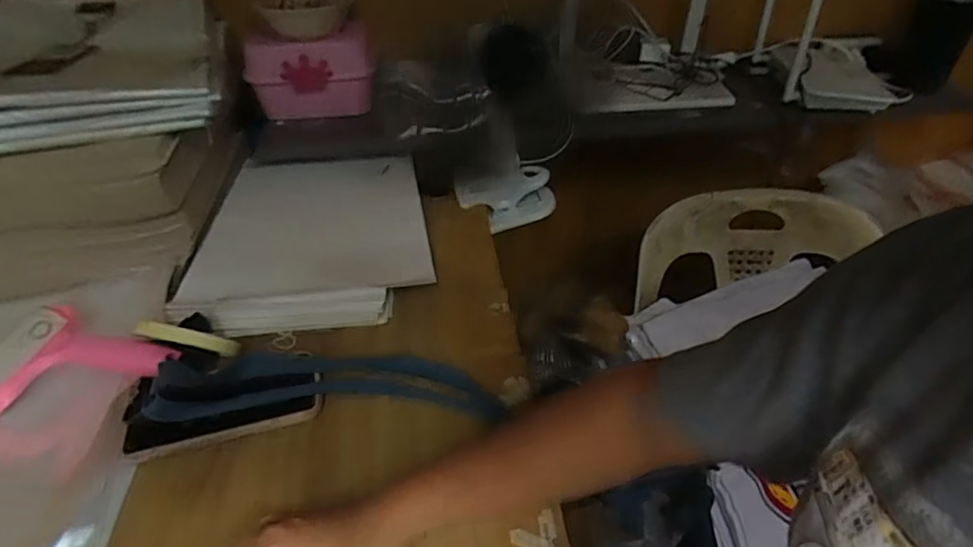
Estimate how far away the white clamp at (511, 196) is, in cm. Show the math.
Opposite edges: (456, 198), (550, 176)
Actual size: about 13.2 cm
Size in pixels = sqrt((550 - 456)^2 + (198 - 176)^2) = 97 px
Focal length: about 580 px
Distance = focal length * actual size / size in pixels = 580 * 13.2 / 97 = 78.9 cm
